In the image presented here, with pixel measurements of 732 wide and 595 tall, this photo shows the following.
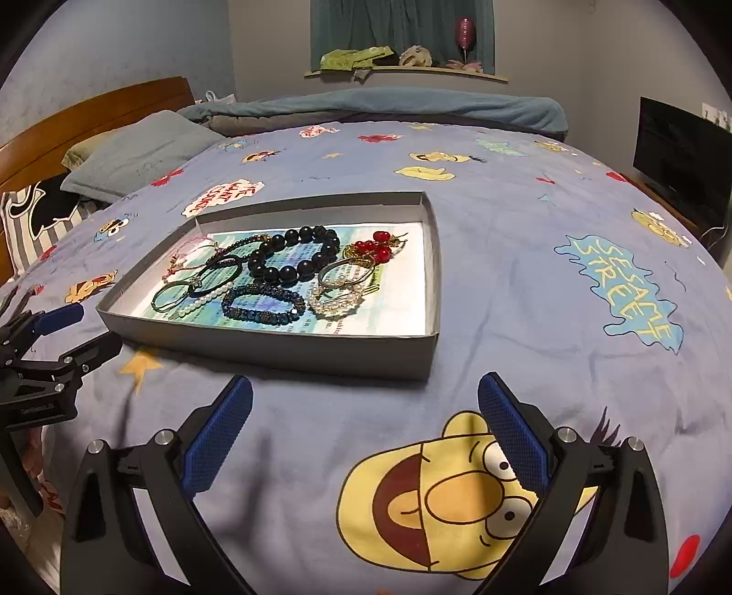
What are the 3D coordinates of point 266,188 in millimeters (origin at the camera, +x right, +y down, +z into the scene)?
(-166, -192, 441)

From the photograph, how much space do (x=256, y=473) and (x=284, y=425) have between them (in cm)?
3.2

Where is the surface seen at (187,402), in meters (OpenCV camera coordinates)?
(-0.113, 0.066, 0.148)

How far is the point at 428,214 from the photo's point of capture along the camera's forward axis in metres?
0.237

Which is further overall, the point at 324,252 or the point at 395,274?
the point at 324,252

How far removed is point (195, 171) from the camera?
0.648 m

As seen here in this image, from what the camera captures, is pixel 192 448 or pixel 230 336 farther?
pixel 230 336

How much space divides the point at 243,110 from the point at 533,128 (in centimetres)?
128.4

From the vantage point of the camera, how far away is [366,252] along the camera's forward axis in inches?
9.36

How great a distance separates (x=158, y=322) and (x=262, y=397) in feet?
0.289

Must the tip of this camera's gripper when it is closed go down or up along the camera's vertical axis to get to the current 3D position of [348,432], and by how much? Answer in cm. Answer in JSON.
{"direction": "down", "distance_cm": 2.9}

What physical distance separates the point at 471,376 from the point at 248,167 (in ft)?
2.184

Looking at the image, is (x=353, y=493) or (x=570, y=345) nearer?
(x=353, y=493)

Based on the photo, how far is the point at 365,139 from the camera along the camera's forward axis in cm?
69.2

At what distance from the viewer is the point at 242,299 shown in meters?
0.214

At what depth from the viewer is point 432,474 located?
10.9 centimetres

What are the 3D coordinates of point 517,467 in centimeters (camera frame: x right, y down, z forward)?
(5.0, 5.4, 6.8)

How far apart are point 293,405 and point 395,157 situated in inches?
20.32

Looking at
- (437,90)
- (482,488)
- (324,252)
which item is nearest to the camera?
(482,488)

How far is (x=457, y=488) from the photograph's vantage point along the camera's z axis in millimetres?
102

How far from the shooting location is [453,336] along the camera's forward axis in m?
0.162

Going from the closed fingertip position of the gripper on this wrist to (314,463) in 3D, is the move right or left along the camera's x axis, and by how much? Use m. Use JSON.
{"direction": "left", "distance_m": 0.024}

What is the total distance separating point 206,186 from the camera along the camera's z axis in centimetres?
52.2

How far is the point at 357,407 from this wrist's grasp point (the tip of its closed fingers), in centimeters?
2.0

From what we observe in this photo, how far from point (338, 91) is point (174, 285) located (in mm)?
1162

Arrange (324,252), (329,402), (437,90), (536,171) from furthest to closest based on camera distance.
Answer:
(437,90)
(536,171)
(324,252)
(329,402)

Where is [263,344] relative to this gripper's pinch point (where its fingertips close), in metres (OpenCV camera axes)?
(-0.053, -0.013, 0.010)
